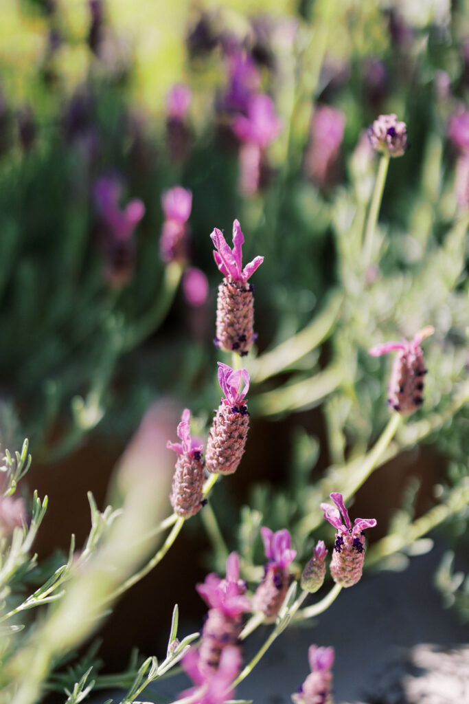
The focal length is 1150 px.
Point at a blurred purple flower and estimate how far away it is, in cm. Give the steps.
Location: (325, 146)
Edge pixels: (321, 188), (328, 106)
Size in the image = sqrt((328 - 321)^2 + (188 - 106)^2) = 82 px
Real size ≈ 4.5 cm
Depth = focal length * real size / size in the image = 1150 * 4.5 / 82 = 63.1 cm
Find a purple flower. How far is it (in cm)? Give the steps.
Location: (406, 372)
Edge pixels: (404, 414), (407, 340)
Size in the image = sqrt((407 - 404)^2 + (414 - 340)^2) = 74 px
Real size ≈ 2.6 cm
Depth = focal length * real size / size in the image = 1150 * 2.6 / 74 = 40.4 cm
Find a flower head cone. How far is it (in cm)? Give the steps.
Location: (234, 294)
Edge pixels: (234, 221), (238, 353)
Size in the image = sqrt((238 - 234)^2 + (353 - 221)^2) = 132 px
Real size ≈ 4.4 cm
Depth = focal length * real size / size in the image = 1150 * 4.4 / 132 = 38.3 cm
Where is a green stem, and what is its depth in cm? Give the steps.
Location: (375, 208)
Edge pixels: (364, 265), (385, 152)
Size in the image = sqrt((385 - 364)^2 + (265 - 152)^2) = 115 px
Real size ≈ 4.6 cm
Depth = focal length * real size / size in the image = 1150 * 4.6 / 115 = 46.0 cm
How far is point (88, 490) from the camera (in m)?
0.554
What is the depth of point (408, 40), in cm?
67.2
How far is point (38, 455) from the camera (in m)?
0.529
